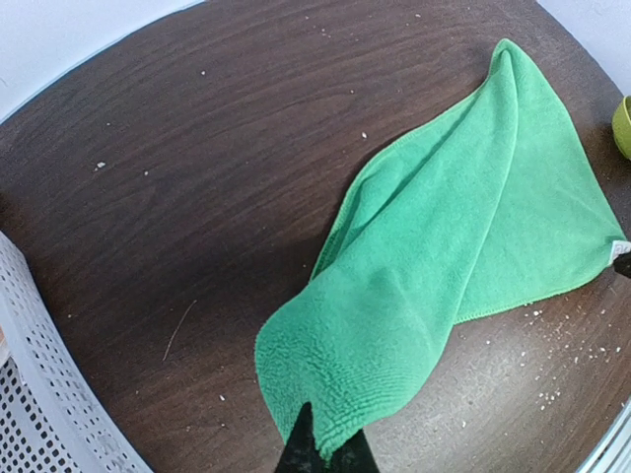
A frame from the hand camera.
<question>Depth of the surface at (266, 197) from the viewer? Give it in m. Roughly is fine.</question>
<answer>0.27 meters</answer>
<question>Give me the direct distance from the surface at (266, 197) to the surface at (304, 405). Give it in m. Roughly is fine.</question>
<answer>0.20 meters</answer>
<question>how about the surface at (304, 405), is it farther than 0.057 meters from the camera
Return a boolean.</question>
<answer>true</answer>
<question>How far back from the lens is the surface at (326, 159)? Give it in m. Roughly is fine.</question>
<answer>0.28 meters</answer>
